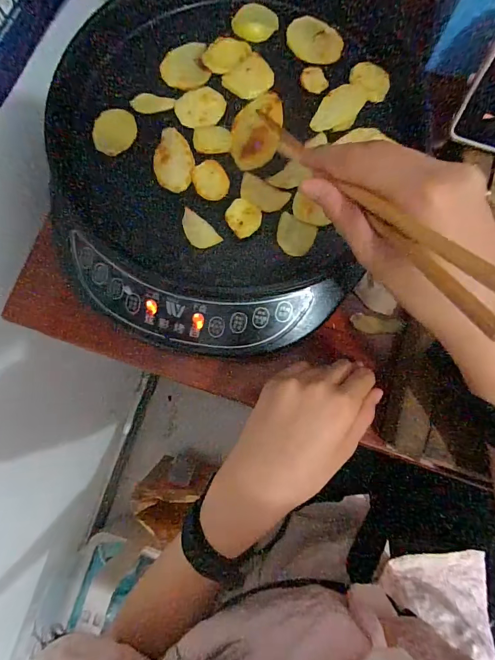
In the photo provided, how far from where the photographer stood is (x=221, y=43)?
1.143ft

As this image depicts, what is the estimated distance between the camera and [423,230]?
0.169 meters

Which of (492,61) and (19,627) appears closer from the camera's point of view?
(492,61)

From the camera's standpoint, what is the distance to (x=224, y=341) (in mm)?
299

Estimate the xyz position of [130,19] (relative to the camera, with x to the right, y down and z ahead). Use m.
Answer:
(-0.109, -0.290, 0.340)

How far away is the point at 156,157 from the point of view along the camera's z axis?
0.325m

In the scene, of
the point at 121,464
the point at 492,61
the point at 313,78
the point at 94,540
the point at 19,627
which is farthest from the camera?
the point at 121,464

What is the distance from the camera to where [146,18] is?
346 mm

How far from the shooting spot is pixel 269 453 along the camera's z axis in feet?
0.797

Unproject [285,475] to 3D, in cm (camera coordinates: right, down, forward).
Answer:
(2.5, 9.6, 23.7)

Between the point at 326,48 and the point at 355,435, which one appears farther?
the point at 326,48

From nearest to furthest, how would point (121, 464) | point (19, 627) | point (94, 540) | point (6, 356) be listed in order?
point (6, 356) < point (19, 627) < point (94, 540) < point (121, 464)

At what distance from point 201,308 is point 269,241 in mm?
84

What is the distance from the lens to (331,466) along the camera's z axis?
0.810ft

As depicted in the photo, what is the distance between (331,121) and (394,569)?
500 mm

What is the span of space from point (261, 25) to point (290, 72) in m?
0.059

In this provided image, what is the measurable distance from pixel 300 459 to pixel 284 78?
13.13 inches

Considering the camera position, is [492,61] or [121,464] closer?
[492,61]

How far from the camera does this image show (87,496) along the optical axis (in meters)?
0.866

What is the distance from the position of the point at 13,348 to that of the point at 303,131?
0.420 meters

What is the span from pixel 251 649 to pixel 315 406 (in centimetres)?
15.0

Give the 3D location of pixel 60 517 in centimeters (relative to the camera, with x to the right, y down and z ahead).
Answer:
(-39.8, 40.0, 76.7)

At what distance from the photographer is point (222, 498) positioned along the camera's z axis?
0.251 m
